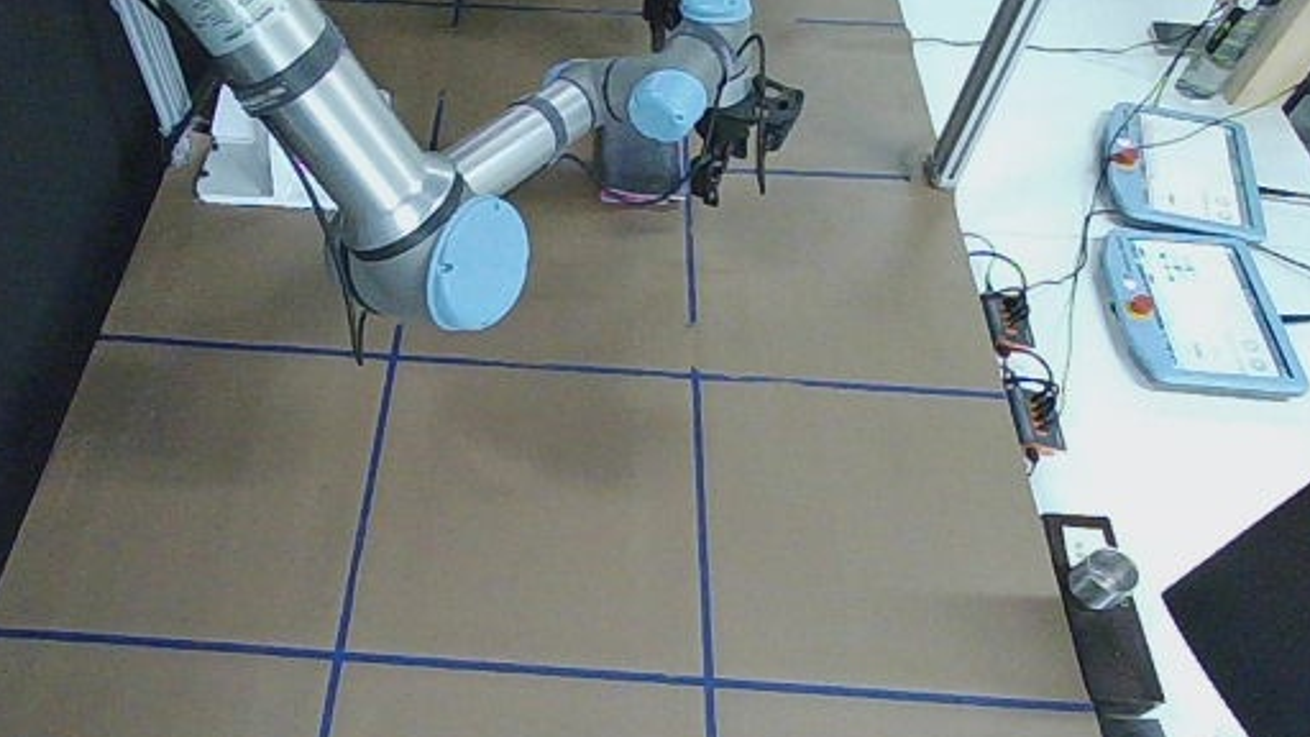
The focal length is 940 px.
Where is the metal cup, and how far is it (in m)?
(1098, 579), 1.080 m
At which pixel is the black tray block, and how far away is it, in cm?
(1111, 648), 106.6 cm
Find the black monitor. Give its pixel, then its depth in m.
(1262, 615), 0.882 m
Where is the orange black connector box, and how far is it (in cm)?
(1006, 310), 138.2 cm
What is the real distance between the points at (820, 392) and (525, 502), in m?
0.42
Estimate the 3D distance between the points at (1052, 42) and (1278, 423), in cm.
88.4
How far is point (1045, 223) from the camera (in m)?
1.55
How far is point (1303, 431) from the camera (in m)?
1.31
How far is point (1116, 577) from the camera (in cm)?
108.9
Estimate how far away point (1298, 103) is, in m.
1.71
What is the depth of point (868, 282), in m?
1.34
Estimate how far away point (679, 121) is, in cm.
101.9
